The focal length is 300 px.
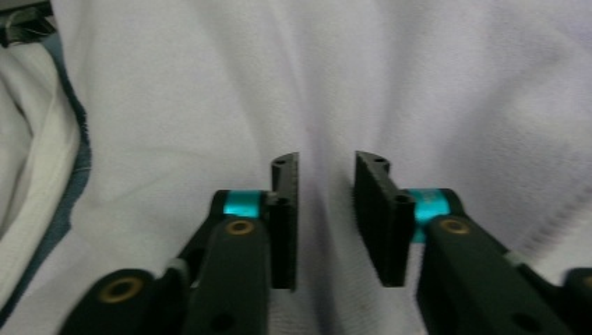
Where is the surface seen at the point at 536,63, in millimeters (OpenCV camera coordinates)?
(117, -50, 146)

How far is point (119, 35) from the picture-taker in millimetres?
169

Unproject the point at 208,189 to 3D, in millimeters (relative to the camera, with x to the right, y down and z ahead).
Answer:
(-37, 9, 130)

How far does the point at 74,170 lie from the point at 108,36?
0.352ft

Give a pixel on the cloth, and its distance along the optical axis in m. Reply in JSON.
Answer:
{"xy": [432, 84], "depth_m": 0.155}

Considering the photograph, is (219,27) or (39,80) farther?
(39,80)

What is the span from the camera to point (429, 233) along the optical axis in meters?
0.069

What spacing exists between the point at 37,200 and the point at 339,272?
206 mm

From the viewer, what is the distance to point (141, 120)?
0.146 metres

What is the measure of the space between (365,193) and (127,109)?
0.401 feet

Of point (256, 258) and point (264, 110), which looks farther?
point (264, 110)

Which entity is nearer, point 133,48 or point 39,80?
point 133,48

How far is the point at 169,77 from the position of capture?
158mm

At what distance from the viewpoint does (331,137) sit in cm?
14.5

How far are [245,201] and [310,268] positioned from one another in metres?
0.051

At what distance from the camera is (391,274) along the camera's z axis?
82mm

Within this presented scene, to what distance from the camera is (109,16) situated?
0.175 m

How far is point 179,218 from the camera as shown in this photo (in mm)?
121
